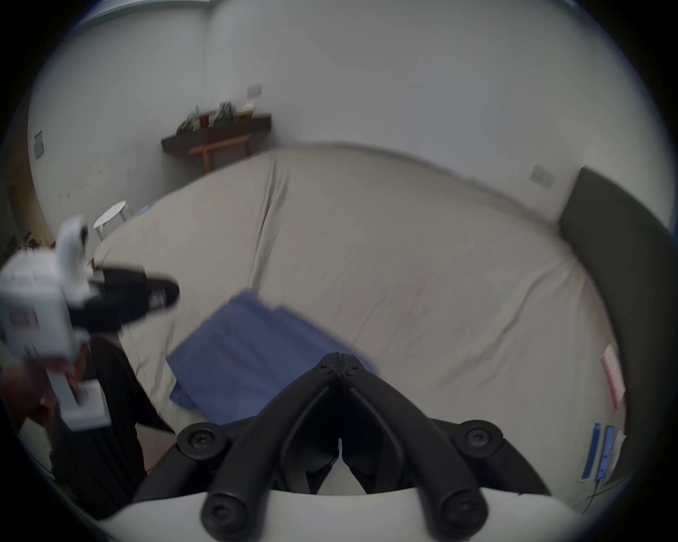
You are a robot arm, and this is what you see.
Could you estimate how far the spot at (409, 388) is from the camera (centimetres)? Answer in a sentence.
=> It's 22.4 cm away.
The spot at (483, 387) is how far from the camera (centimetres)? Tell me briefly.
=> Around 21.4 cm.
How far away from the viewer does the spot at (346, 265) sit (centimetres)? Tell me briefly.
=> Maybe 38.2 cm.
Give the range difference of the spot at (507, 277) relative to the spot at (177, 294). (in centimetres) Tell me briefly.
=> Just about 22.5 cm.
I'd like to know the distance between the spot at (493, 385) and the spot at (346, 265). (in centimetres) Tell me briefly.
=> Roughly 33.4 cm.
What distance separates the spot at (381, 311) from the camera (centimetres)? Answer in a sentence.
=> The spot at (381, 311) sits about 31.1 cm away.
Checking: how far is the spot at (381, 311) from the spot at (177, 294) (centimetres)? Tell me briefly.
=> Straight line: 27.9 cm.
